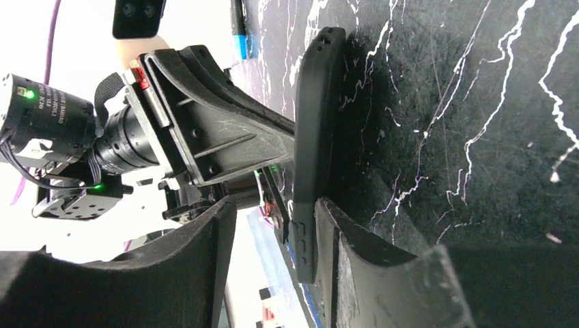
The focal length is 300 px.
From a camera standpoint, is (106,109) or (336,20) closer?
(336,20)

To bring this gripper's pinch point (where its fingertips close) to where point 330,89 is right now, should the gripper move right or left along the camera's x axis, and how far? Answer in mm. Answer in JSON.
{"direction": "right", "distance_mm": 27}

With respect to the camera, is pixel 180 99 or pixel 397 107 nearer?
pixel 397 107

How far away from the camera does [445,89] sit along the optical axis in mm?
106

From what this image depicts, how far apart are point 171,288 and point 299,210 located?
4.30 inches

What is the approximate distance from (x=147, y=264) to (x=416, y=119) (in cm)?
11.1

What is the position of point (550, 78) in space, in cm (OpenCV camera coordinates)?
(6.6, -2.2, 7.4)

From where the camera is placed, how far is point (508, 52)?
83mm

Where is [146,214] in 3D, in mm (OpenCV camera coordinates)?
(-213, 71, 436)

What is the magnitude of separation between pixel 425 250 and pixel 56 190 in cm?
31.8

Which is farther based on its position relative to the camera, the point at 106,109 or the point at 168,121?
the point at 106,109

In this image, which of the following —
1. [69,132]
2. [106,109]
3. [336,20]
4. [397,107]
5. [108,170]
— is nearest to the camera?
[397,107]

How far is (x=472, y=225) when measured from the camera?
10.7cm

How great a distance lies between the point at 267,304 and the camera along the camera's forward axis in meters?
0.834

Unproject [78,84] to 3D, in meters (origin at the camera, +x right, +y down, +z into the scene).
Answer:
(-0.409, -0.160, 0.567)

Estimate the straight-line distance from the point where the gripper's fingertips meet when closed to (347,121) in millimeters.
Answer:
70

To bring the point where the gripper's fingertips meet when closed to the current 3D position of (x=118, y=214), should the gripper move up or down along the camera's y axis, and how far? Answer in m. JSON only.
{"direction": "down", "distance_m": 0.051}

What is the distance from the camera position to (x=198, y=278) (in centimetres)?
8.2

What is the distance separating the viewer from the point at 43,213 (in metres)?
0.288

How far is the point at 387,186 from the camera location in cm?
15.4

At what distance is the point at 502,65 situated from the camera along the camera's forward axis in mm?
85

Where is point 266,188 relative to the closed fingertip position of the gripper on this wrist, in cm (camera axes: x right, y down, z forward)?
(-2.9, 1.6, 31.3)

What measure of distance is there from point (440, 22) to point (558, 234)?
0.247ft

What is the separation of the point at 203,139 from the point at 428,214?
0.522 feet

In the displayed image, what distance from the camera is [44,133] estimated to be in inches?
8.22

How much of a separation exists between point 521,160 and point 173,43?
0.621 meters

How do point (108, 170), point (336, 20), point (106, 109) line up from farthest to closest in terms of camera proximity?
point (108, 170)
point (106, 109)
point (336, 20)
